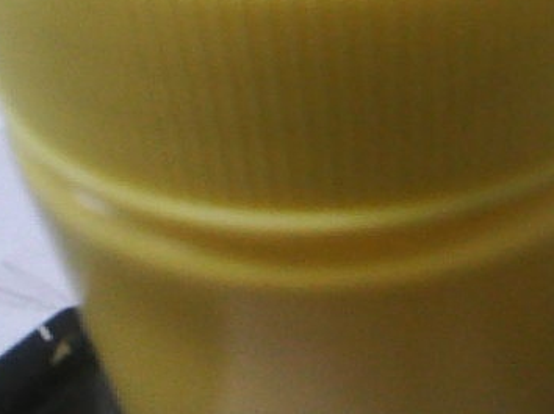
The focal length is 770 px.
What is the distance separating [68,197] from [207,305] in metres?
0.06

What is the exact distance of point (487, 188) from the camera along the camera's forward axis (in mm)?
133

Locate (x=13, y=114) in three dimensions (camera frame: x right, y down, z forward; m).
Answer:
(-0.064, -0.023, 0.195)

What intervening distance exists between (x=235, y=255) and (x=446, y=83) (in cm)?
4.3

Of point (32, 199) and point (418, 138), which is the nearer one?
point (418, 138)

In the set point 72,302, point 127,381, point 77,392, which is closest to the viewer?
point 77,392

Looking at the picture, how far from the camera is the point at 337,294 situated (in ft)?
0.37

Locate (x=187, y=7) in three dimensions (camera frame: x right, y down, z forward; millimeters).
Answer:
(-14, -31, 121)

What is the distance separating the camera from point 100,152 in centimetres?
14.4

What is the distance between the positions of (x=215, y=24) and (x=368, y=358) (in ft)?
0.18

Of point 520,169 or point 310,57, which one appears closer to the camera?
point 310,57

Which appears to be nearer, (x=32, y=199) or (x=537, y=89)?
(x=537, y=89)

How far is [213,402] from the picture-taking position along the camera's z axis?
12.1cm

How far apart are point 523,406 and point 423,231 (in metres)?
0.03

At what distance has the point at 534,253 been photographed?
0.13 meters

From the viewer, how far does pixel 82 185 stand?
0.497ft

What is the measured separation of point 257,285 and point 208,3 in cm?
4.4

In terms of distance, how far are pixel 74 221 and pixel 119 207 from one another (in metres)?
0.02

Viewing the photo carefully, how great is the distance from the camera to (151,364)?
0.412ft

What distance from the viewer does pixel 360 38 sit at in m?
0.11

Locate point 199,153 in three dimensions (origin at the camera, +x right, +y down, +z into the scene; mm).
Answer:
(-12, -9, 125)

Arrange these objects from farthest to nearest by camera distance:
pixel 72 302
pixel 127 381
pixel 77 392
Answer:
pixel 72 302, pixel 127 381, pixel 77 392

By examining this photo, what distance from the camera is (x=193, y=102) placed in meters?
0.12
